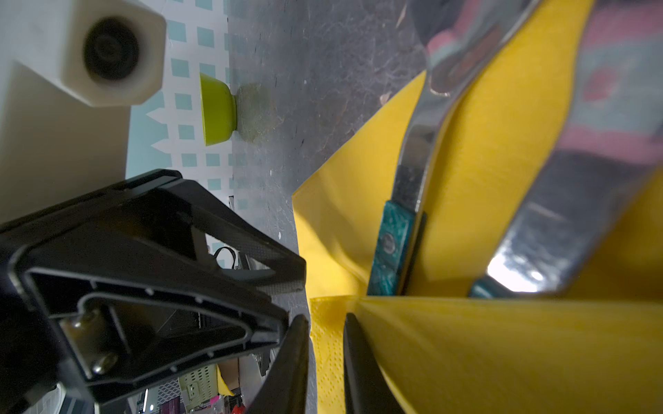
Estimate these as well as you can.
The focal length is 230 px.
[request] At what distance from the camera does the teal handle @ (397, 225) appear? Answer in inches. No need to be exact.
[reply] Around 3 in.
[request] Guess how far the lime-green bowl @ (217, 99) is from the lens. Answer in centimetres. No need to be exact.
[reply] That's 37 cm.
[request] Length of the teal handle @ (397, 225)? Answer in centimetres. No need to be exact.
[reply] I'd put the teal handle @ (397, 225) at 3 cm.
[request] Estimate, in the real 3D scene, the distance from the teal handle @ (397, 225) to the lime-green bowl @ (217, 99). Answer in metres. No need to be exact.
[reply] ~0.39 m
